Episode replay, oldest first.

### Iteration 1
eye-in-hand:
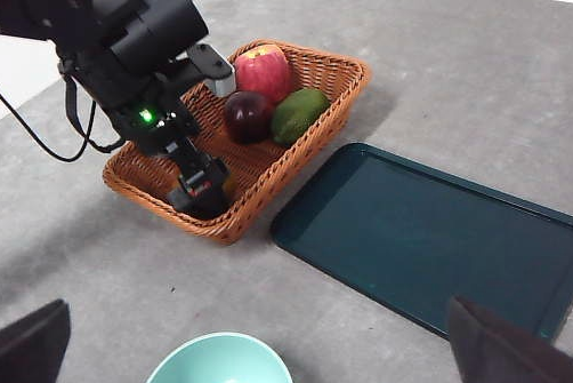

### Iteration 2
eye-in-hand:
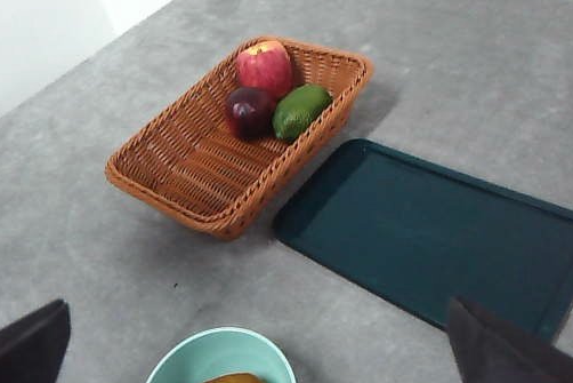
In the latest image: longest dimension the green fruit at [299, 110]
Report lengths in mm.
76 millimeters.

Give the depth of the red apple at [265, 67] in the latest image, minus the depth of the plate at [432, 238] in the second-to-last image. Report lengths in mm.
129 millimeters.

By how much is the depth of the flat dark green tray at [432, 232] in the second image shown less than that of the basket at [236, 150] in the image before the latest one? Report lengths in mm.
136 millimeters.

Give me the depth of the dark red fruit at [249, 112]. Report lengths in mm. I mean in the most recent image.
580 millimeters.

